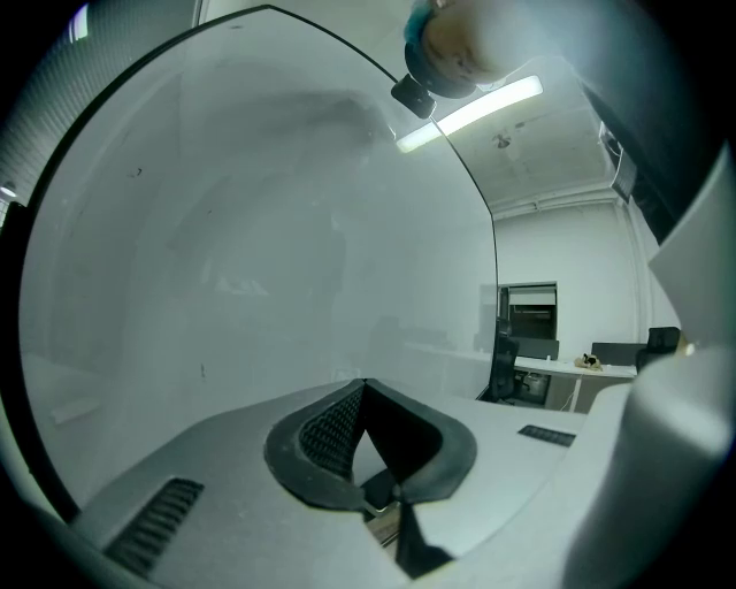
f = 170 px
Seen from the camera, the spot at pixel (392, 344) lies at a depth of 202 mm.
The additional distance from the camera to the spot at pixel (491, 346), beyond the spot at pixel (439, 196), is 272 mm.
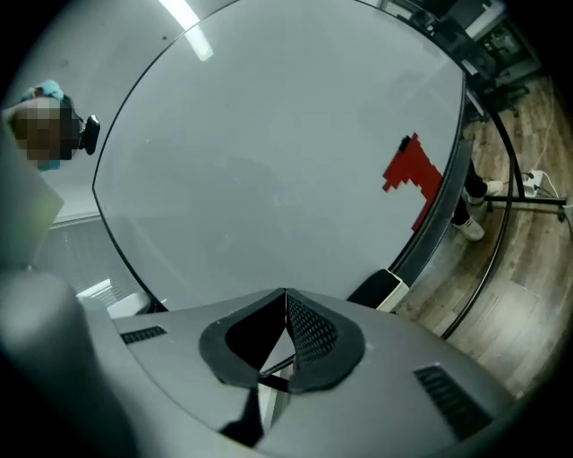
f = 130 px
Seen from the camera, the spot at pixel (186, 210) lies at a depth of 182 mm.
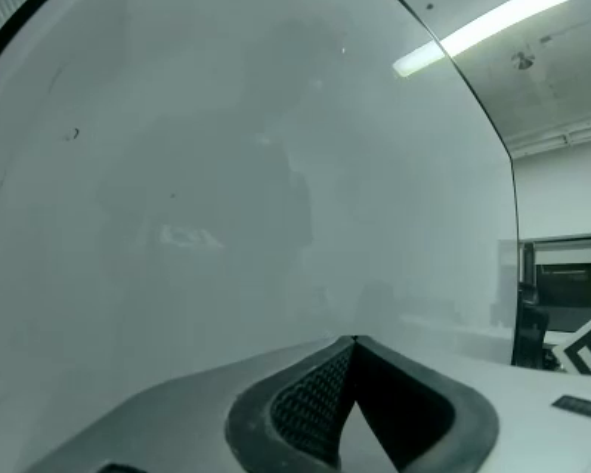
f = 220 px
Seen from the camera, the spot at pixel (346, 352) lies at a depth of 96 mm.
